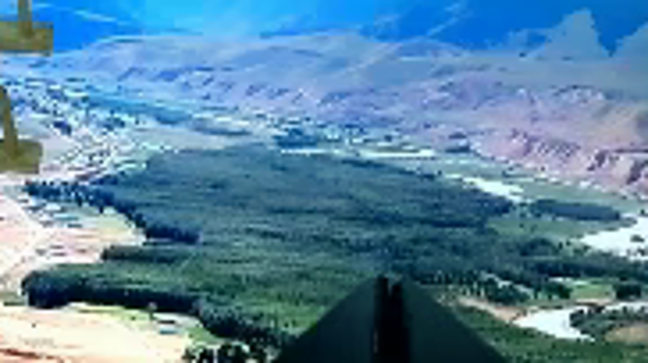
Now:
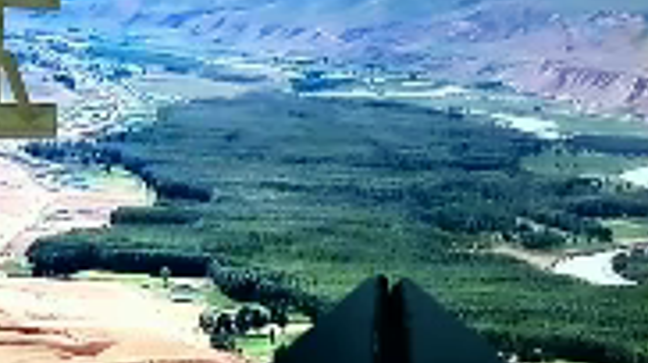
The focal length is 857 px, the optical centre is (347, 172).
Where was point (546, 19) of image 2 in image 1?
[514, 92]
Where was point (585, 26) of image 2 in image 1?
[550, 100]
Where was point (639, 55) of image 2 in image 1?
[599, 129]
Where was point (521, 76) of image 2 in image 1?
[490, 143]
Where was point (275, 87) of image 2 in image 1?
[260, 142]
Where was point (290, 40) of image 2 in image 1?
[274, 100]
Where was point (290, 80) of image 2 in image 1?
[273, 136]
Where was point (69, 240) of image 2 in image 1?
[62, 273]
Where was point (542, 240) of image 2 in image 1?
[507, 295]
